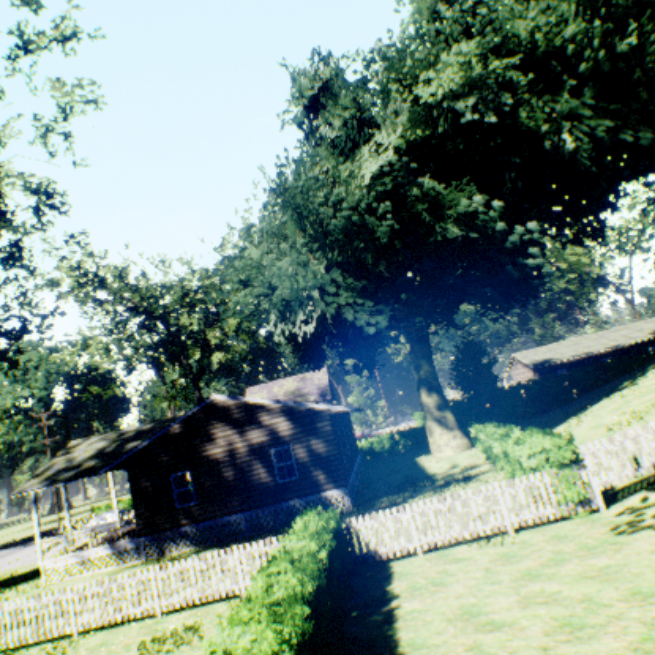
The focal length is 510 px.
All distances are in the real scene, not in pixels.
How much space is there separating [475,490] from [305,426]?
1126 centimetres

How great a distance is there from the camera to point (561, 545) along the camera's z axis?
1201 cm

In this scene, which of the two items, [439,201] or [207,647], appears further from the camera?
[439,201]

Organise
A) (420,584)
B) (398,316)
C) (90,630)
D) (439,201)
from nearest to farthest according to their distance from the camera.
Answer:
(420,584)
(90,630)
(439,201)
(398,316)

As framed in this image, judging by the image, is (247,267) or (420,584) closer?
(420,584)

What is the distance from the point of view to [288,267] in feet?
97.2

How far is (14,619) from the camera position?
1457 cm

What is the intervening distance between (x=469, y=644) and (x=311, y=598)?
9.34 feet

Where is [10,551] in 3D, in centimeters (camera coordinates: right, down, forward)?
(-2865, 2022, 4539)

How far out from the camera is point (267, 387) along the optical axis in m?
68.2

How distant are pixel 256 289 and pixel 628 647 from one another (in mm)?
23448

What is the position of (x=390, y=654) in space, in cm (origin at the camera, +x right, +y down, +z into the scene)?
(108, 565, 879)

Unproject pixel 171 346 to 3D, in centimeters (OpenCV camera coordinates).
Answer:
(-1506, 182, 4840)

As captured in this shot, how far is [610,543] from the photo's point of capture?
11.3m

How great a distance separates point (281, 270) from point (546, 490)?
60.9ft

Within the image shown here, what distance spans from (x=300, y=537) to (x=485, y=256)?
55.6ft

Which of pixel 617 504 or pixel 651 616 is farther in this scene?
pixel 617 504

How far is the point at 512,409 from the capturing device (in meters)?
47.2

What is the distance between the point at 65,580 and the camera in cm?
2393

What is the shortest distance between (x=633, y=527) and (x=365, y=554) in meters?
6.67

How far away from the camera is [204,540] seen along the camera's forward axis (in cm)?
2367

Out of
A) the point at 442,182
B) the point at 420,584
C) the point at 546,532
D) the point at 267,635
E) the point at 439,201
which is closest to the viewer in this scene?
the point at 267,635

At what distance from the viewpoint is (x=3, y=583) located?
1096 inches
